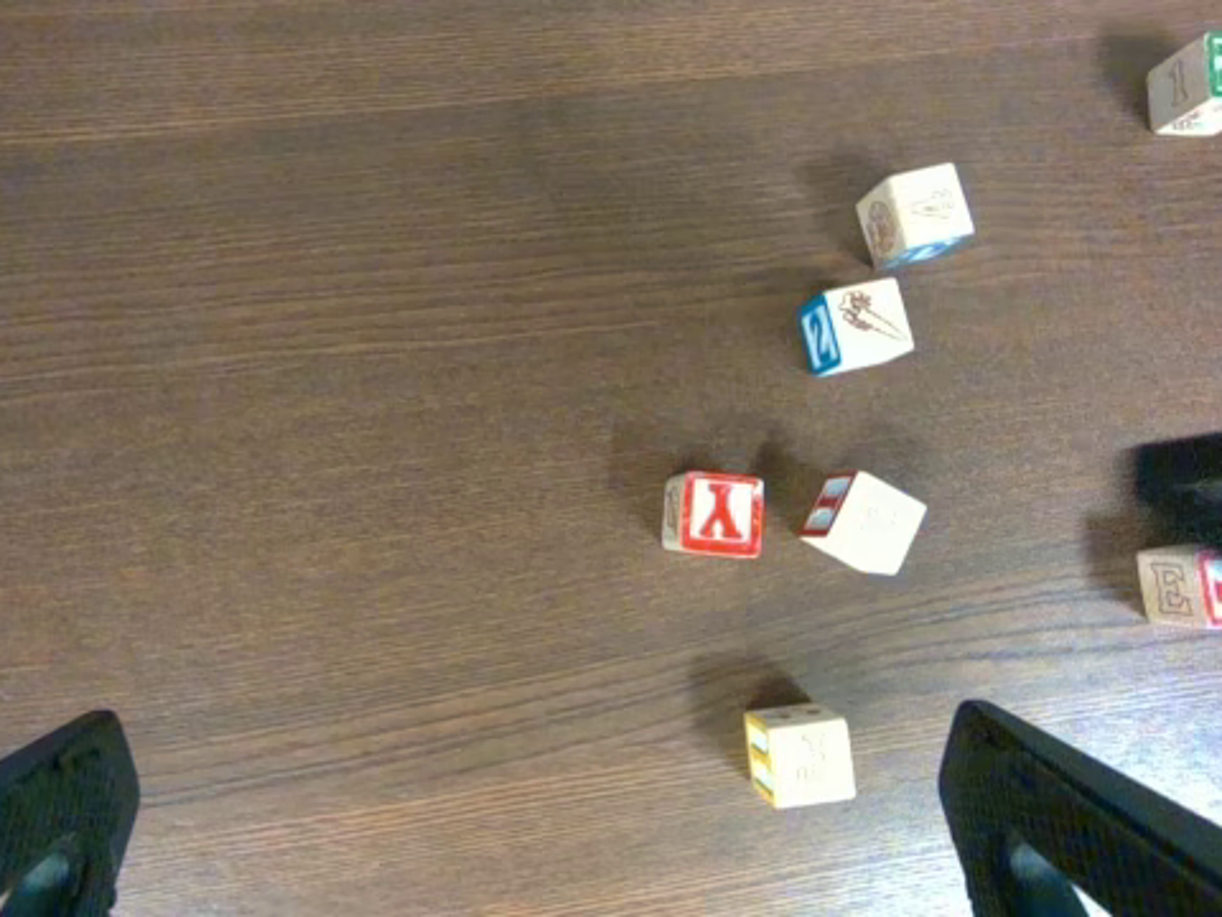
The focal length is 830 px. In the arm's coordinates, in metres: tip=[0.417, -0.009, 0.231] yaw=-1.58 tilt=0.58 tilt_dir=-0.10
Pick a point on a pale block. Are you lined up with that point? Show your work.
Pale block: at (861, 526)
Spot straight below the gripper: (505, 617)
Error right in the image ≈ 0.136 m
Error up in the image ≈ 0.036 m
Image right, in the arm's axes = (cos(yaw), sin(yaw)) = (cos(-1.58), sin(-1.58)) = (-0.009, -1.000)
Image up, in the arm's axes = (-sin(yaw), cos(yaw)) = (1.000, -0.009)
Move = error right × image right + error up × image up = 0.136 × (-0.009, -1.000) + 0.036 × (1.000, -0.009) = (0.035, -0.136) m
New position = tip + move = (0.417, -0.009) + (0.035, -0.136) = (0.452, -0.145) m
Length of the move = √(0.035² + (-0.136)²) = 0.140 m
Lined up (within 0.02 m)? 0.140 ≥ 0.02, so no
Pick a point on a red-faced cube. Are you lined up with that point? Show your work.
Red-faced cube: at (714, 500)
Spot straight below the gripper: (505, 617)
Error right in the image ≈ 0.078 m
Error up in the image ≈ 0.046 m
Image right, in the arm's axes = (cos(yaw), sin(yaw)) = (cos(-1.58), sin(-1.58)) = (-0.009, -1.000)
Image up, in the arm's axes = (-sin(yaw), cos(yaw)) = (1.000, -0.009)
Move = error right × image right + error up × image up = 0.078 × (-0.009, -1.000) + 0.046 × (1.000, -0.009) = (0.045, -0.078) m
New position = tip + move = (0.417, -0.009) + (0.045, -0.078) = (0.462, -0.087) m
Length of the move = √(0.045² + (-0.078)²) = 0.090 m
Lined up (within 0.02 m)? 0.090 ≥ 0.02, so no
